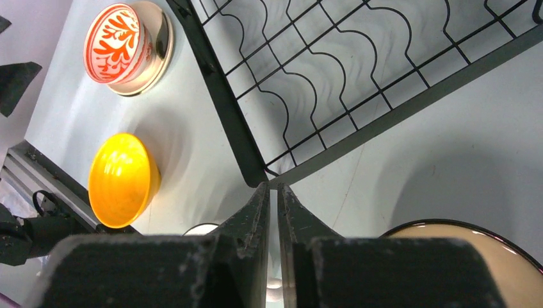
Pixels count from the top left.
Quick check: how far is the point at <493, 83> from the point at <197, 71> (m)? I'd say 0.343 metres.
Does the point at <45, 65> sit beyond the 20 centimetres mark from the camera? Yep.
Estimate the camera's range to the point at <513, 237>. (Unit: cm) The camera is 22.2 centimetres from the point at <513, 237>.
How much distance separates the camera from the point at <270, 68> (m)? The camera is 0.324 metres from the point at <270, 68>.
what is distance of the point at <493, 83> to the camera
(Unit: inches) 9.4 inches from the camera.
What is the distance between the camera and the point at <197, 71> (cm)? 39.2 centimetres or so.
